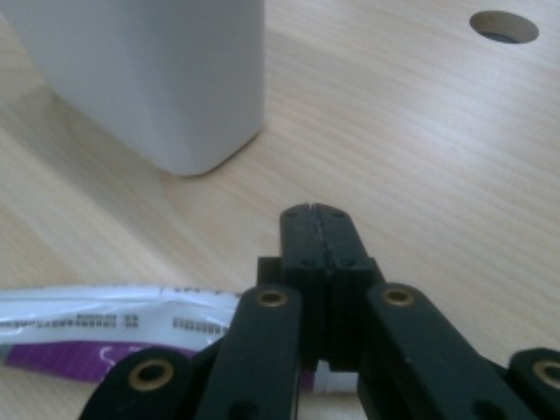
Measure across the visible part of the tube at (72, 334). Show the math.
Physical size ≈ 3.1 cm
Endpoints: (72, 286), (72, 378)
Apparent size = 378 - 286 = 92 px
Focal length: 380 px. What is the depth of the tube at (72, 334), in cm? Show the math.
Depth = focal length · physical size / apparent size = 380 · 3.1 / 92 = 12.8 cm
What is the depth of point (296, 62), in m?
0.25
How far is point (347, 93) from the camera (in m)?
0.23
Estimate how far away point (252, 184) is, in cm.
19.1
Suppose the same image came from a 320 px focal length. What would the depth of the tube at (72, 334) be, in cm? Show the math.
Depth = focal length · physical size / apparent size = 320 · 3.1 / 92 = 10.8 cm
